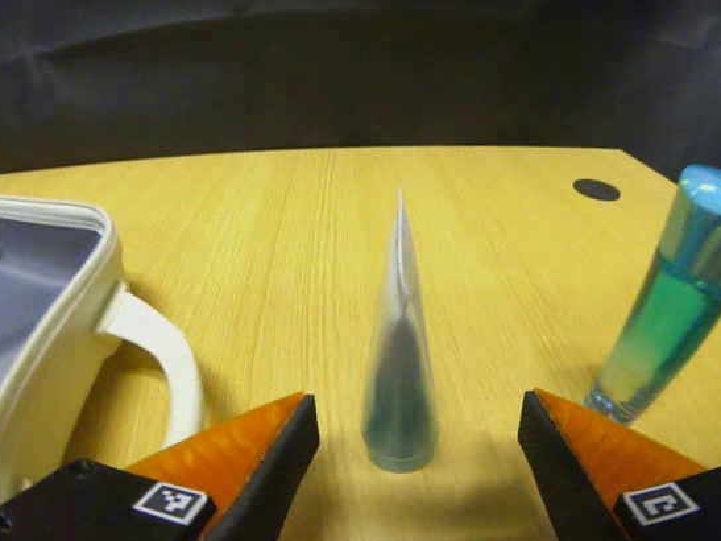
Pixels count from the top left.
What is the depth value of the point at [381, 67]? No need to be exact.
16 in, roughly.
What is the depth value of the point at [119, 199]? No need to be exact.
15 in, roughly.
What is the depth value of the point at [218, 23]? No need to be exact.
14 in, roughly.
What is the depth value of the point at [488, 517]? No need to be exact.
6 in, roughly.
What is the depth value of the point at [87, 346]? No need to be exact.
7 in, roughly.
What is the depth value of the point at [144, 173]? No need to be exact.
17 in, roughly.
